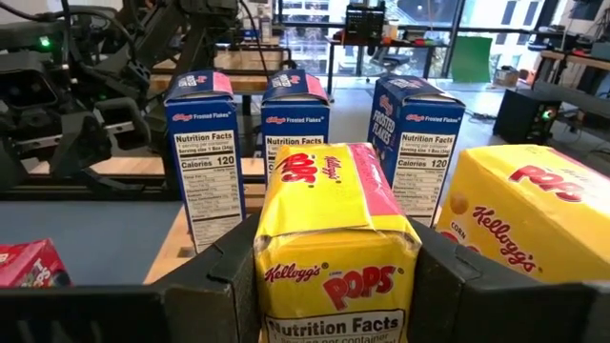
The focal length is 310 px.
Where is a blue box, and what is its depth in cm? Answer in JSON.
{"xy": [295, 110], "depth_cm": 18.6}
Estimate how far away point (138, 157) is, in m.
0.732
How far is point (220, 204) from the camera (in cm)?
22.1
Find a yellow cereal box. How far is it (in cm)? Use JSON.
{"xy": [337, 243], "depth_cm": 7.7}
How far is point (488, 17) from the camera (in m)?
4.160
